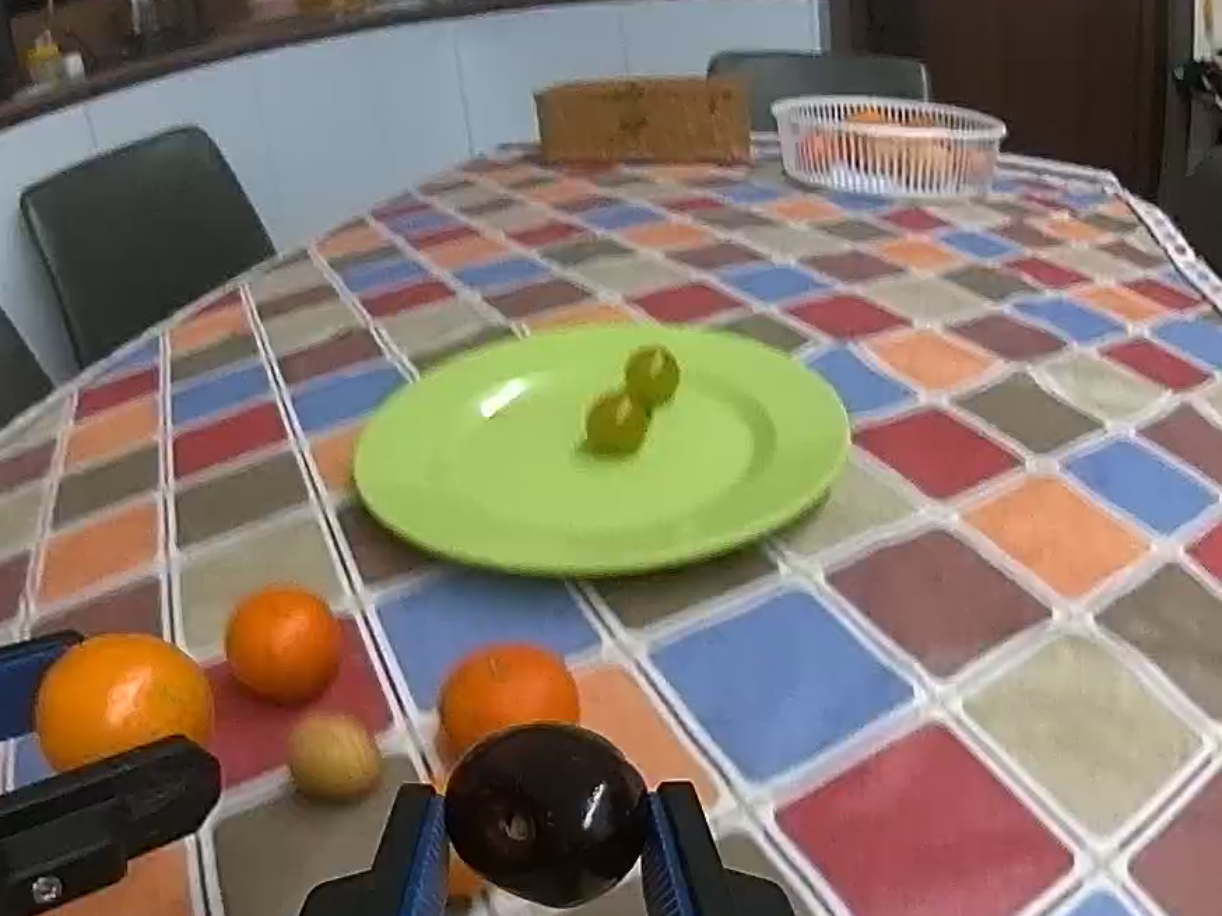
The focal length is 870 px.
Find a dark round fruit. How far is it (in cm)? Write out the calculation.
Location: (543, 807)
Edge pixels: (510, 889), (584, 730)
Size in pixels = sqrt((584 - 510)^2 + (889 - 730)^2) = 175 px
Physical size ≈ 2.4 cm
Distance from the camera = focal length * physical size / size in pixels = 870 * 2.4 / 175 = 11.9 cm
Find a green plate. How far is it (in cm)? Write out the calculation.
Location: (473, 466)
Edge pixels: (353, 462), (849, 436)
Size in pixels = sqrt((849 - 353)^2 + (462 - 436)^2) = 497 px
Physical size ≈ 21.3 cm
Distance from the camera = focal length * physical size / size in pixels = 870 * 21.3 / 497 = 37.3 cm
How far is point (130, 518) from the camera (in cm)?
39.9
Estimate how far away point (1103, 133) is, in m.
1.731
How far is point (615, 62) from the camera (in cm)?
175.5
